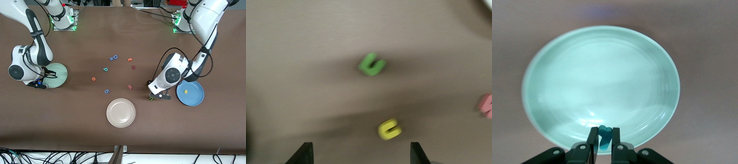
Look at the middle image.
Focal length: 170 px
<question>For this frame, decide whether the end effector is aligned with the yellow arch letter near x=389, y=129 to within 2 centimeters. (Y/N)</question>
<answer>N</answer>
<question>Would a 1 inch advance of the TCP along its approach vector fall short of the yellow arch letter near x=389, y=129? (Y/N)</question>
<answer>Y</answer>
